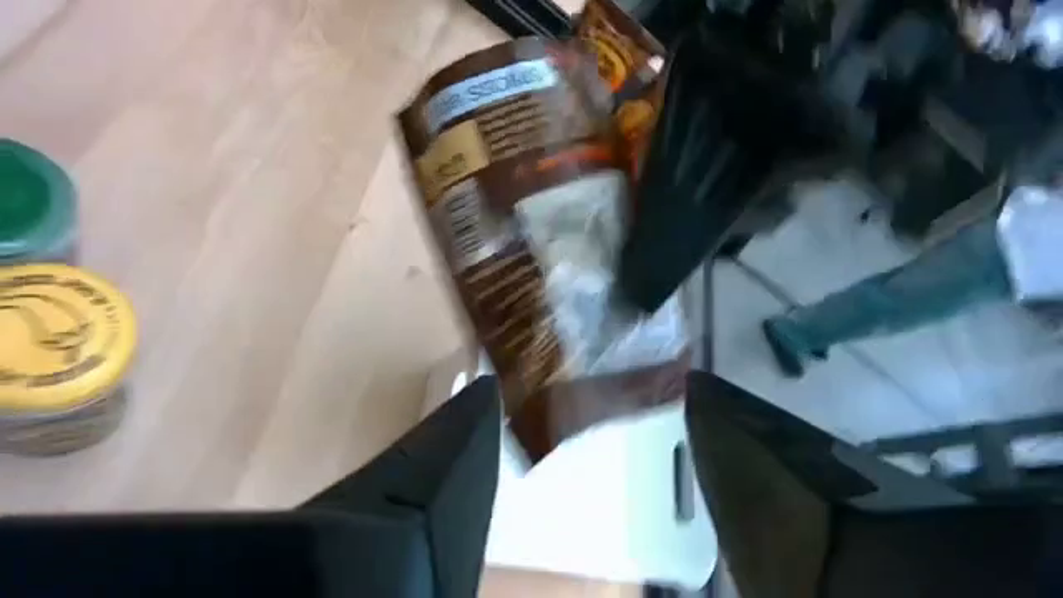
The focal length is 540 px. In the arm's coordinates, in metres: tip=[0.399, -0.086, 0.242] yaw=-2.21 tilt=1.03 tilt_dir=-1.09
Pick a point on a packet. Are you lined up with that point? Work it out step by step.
Packet: pixel (515, 142)
Where the gripper would land if lowered vertically: (278, 523)
Offset right in the image ≈ -0.009 m (measured in the arm's xy plane; from this camera angle, the point appears right of the landing spot)
Offset up in the image ≈ 0.076 m
Image right, in the arm's axes = (cos(yaw), sin(yaw)) = (cos(-2.21), sin(-2.21)) = (-0.597, -0.803)
Image up, in the arm's axes = (-sin(yaw), cos(yaw)) = (0.803, -0.597)
Move = offset right * image right + offset up * image up = -0.009 * (-0.597, -0.803) + 0.076 * (0.803, -0.597) = (0.066, -0.038) m
Target = tip + move = (0.399, -0.086) + (0.066, -0.038) = (0.465, -0.124) m
Distance to move = sqrt(0.066^2 + (-0.038)^2) = 0.076 m
Lined up (within 0.02 m)? 0.076 >= 0.02, so no
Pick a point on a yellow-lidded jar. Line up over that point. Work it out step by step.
Yellow-lidded jar: pixel (68, 321)
Where the gripper would land if lowered vertically: (278, 523)
Offset right in the image ≈ -0.102 m
Offset up in the image ≈ 0.041 m
Image right, in the arm's axes = (cos(yaw), sin(yaw)) = (cos(-2.21), sin(-2.21)) = (-0.597, -0.803)
Image up, in the arm's axes = (-sin(yaw), cos(yaw)) = (0.803, -0.597)
Move = offset right * image right + offset up * image up = -0.102 * (-0.597, -0.803) + 0.041 * (0.803, -0.597) = (0.094, 0.057) m
Target = tip + move = (0.399, -0.086) + (0.094, 0.057) = (0.493, -0.029) m
Distance to move = sqrt(0.094^2 + 0.057^2) = 0.110 m
Already lined up (within 0.02 m)? 0.110 >= 0.02, so no
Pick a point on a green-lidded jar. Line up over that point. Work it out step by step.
Green-lidded jar: pixel (39, 193)
Where the gripper would land if lowered vertically: (278, 523)
Offset right in the image ≈ -0.124 m
Offset up in the image ≈ 0.083 m
Image right, in the arm's axes = (cos(yaw), sin(yaw)) = (cos(-2.21), sin(-2.21)) = (-0.597, -0.803)
Image up, in the arm's axes = (-sin(yaw), cos(yaw)) = (0.803, -0.597)
Move = offset right * image right + offset up * image up = -0.124 * (-0.597, -0.803) + 0.083 * (0.803, -0.597) = (0.141, 0.050) m
Target = tip + move = (0.399, -0.086) + (0.141, 0.050) = (0.540, -0.036) m
Distance to move = sqrt(0.141^2 + 0.050^2) = 0.150 m
Already lined up (within 0.02 m)? 0.150 >= 0.02, so no
